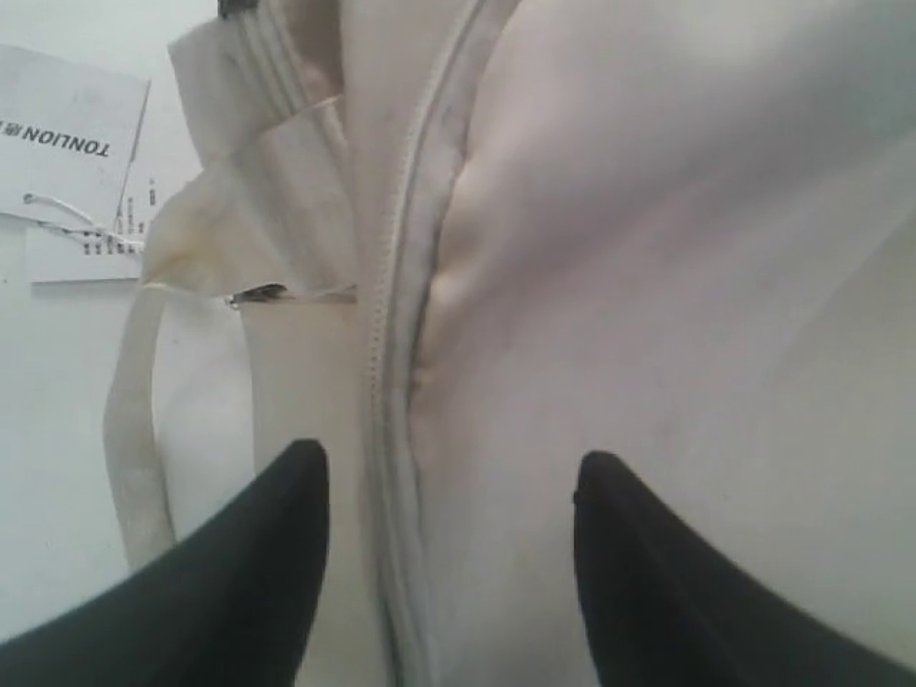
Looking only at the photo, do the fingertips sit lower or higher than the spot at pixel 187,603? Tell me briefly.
In the photo, the fingertips appear higher than the spot at pixel 187,603.

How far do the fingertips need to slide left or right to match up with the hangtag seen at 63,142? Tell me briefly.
I'd say 15.5 cm left.

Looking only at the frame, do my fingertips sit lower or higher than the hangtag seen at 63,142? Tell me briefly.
The fingertips are lower in the frame.

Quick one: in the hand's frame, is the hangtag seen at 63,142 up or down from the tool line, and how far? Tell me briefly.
Go 3.6 cm up.

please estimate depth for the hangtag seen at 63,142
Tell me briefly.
The hangtag seen at 63,142 sits about 28.6 cm away.

